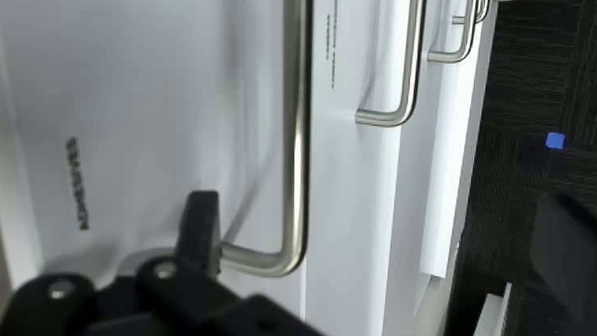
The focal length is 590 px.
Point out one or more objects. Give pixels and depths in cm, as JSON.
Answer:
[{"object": "top drawer", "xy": [113, 64], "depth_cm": 12.6}]

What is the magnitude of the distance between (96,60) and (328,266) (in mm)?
215

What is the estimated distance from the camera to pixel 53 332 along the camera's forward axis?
94mm

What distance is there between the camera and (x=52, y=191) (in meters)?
0.116

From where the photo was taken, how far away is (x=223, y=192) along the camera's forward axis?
7.23 inches

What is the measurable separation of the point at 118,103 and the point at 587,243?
0.112m

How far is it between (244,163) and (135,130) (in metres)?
0.059

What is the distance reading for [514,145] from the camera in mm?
913

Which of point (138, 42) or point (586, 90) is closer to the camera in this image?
point (138, 42)

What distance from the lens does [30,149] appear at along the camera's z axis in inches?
4.29

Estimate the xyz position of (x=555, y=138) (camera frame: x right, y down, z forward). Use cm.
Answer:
(37.7, -4.4, 88.5)

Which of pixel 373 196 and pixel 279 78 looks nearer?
pixel 279 78

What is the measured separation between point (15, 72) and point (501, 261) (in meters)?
0.986

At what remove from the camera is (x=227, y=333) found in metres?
0.090

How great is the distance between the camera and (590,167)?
0.882 m

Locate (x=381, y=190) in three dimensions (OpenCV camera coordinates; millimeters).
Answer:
(54, 15, 393)

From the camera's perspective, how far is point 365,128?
1.079ft

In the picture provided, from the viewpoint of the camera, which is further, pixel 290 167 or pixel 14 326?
pixel 290 167
